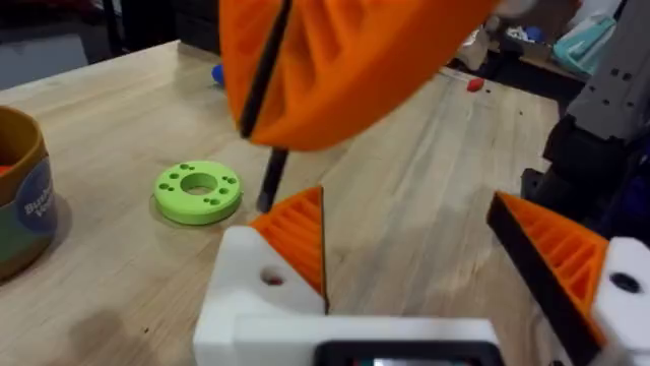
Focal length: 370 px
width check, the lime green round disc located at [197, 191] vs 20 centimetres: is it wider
nope
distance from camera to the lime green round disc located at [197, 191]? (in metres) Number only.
0.411
